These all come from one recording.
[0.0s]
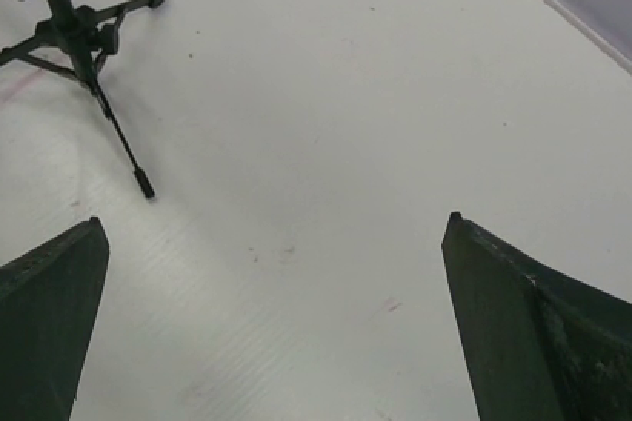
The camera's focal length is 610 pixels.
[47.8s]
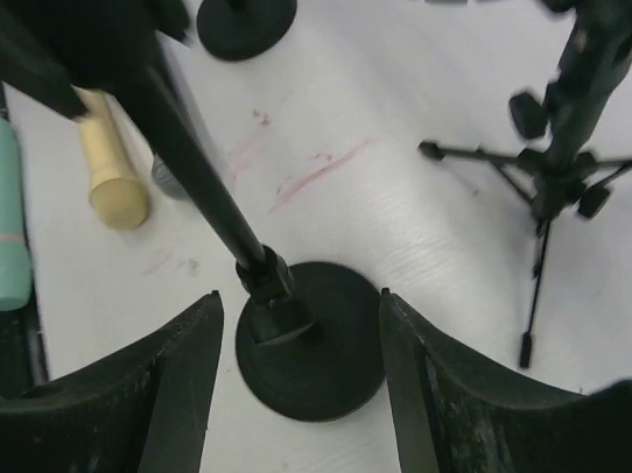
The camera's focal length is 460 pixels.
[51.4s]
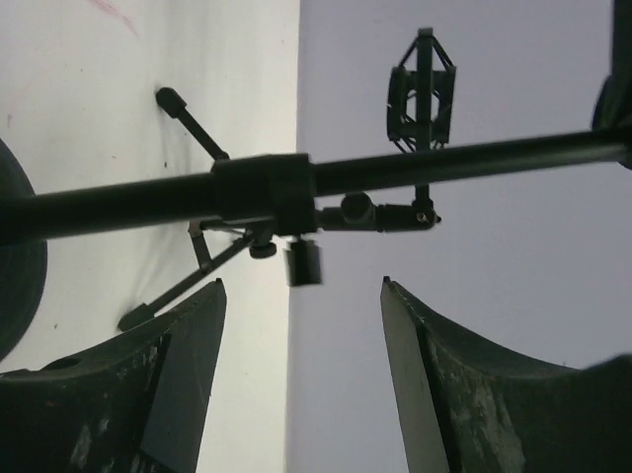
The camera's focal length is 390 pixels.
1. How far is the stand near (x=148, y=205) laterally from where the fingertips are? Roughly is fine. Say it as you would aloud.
Four centimetres to the left.
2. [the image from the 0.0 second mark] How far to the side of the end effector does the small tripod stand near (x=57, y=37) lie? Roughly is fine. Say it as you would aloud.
Fifteen centimetres to the left.
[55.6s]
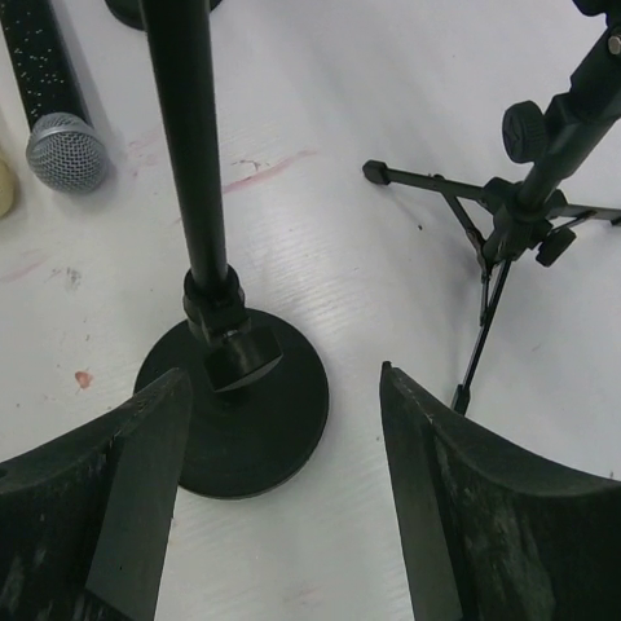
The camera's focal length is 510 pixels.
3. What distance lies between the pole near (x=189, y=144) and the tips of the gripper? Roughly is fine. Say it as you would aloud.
Seven centimetres.
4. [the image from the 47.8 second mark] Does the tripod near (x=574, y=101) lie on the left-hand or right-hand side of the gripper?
Right.
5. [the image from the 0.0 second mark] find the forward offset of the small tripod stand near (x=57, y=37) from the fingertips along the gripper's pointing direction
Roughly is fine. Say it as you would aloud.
Twenty-three centimetres.
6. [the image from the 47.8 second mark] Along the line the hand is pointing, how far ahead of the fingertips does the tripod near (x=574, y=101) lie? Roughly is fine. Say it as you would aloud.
Eight centimetres.
